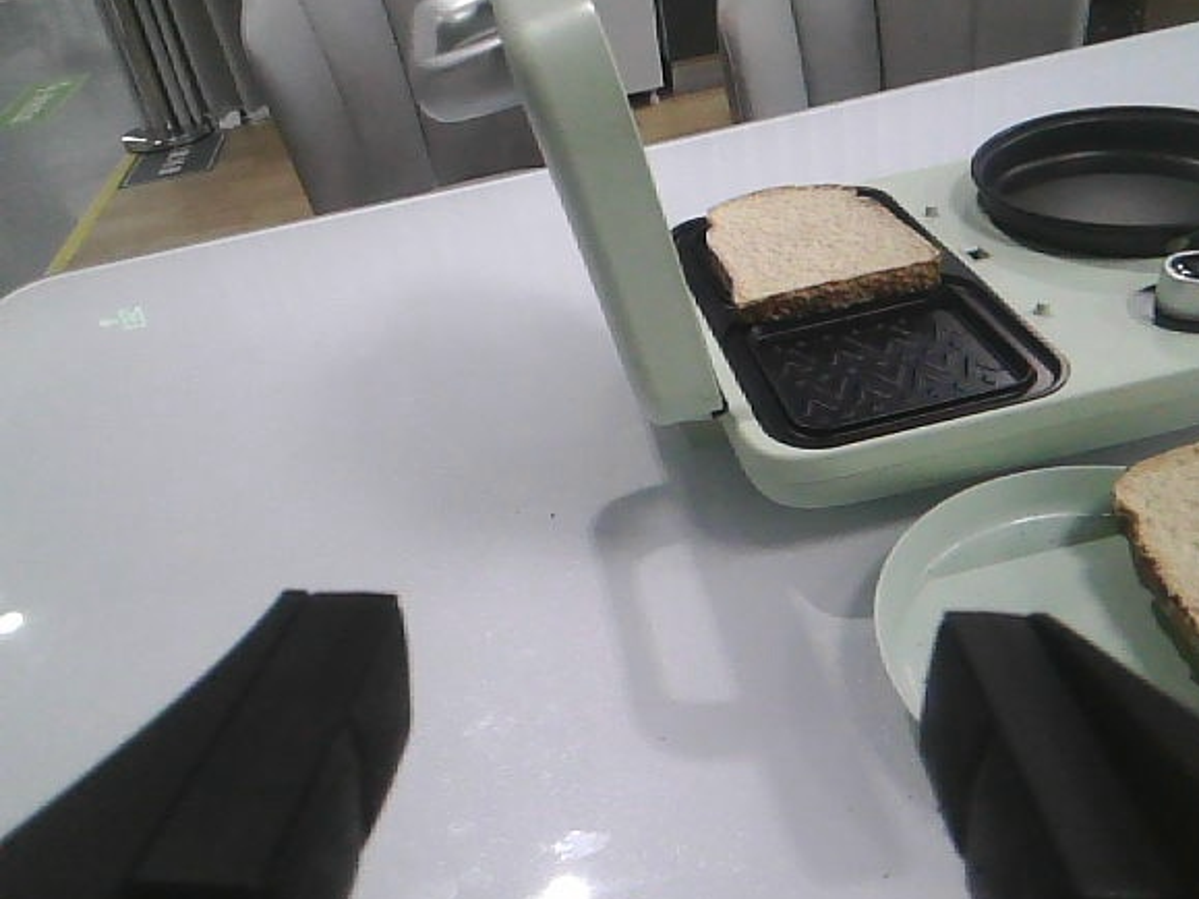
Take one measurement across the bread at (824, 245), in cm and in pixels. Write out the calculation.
Actual size ~ 10.7 cm
Edge pixels: (714, 263), (914, 231)
Apparent size = sqrt((914 - 714)**2 + (263 - 231)**2) = 203 px
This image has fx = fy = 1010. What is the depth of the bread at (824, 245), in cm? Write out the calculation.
Depth = focal length * actual size / apparent size = 1010 * 10.7 / 203 = 53.2 cm
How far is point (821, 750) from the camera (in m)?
0.372
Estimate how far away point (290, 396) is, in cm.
63.6
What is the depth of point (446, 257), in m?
0.774
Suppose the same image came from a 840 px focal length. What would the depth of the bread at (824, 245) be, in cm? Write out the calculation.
Depth = focal length * actual size / apparent size = 840 * 10.7 / 203 = 44.3 cm
